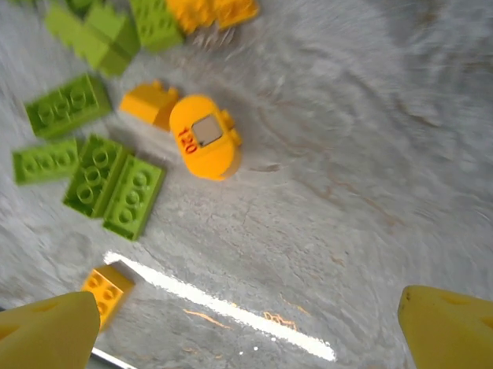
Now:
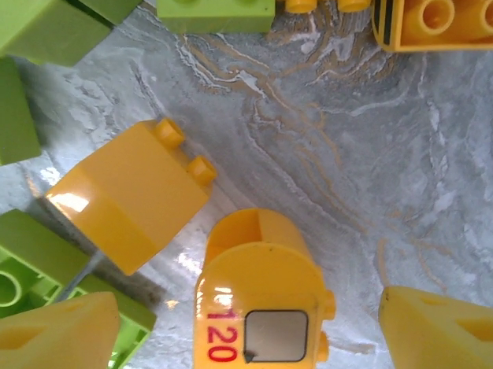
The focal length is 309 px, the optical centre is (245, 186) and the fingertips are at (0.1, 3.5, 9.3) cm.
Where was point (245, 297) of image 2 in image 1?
[188, 119]
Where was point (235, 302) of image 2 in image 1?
[185, 123]
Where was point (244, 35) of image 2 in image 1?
[177, 47]
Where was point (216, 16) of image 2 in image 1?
[160, 38]
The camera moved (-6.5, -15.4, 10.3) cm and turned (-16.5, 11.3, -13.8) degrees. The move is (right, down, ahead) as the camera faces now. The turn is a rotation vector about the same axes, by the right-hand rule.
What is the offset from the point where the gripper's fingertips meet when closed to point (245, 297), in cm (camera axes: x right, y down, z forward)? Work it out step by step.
Same point in image 1: (188, 119)
Lens distortion: small
Corrected for the turn = (188, 119) rotated by (16.5, -11.3, 13.8) degrees = (144, -13)
Parallax in y = -13 - 297 = -310 px
Pixels from centre = -13 - 186 = -199 px
Depth = (focal length * move down - pixels from centre * move ahead) / parallax = (309 * (-15.4) - (-199) * 10.3) / (-310) = (-4758.6 - (-2049.7)) / (-310) = -2708.9 / (-310) = 8.7 cm
Right of the camera = (x - centre x) * depth / focal length = (245 - 245) * 8.7 / 309 = 0.0 cm
Down from the camera = (y - centre y) * depth / focal length = (297 - 186) * 8.7 / 309 = 3.1 cm
Offset = (right, down, depth) - fingertips = (0.0, 3.1, 8.7) - (0.1, 3.5, 9.3) = (-0.1, -0.4, -0.6) cm
Is that point where the fingertips would close? yes
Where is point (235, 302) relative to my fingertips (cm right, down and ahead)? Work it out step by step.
Same point in image 1: (185, 123)
Lens distortion: small
Corrected for the turn = (185, 123) rotated by (16.5, -11.3, 13.8) degrees = (139, -9)
Parallax in y = -9 - 302 = -311 px
Pixels from centre = -9 - 186 = -195 px
Depth = (focal length * move down - pixels from centre * move ahead) / parallax = (309 * (-15.4) - (-195) * 10.3) / (-311) = (-4758.6 - (-2008.5)) / (-311) = -2750.1 / (-311) = 8.8 cm
Right of the camera = (x - centre x) * depth / focal length = (235 - 245) * 8.8 / 309 = -0.3 cm
Down from the camera = (y - centre y) * depth / focal length = (302 - 186) * 8.8 / 309 = 3.3 cm
Offset = (right, down, depth) - fingertips = (-0.3, 3.3, 8.8) - (0.1, 3.5, 9.3) = (-0.4, -0.2, -0.5) cm
Is that point where the fingertips would close? yes
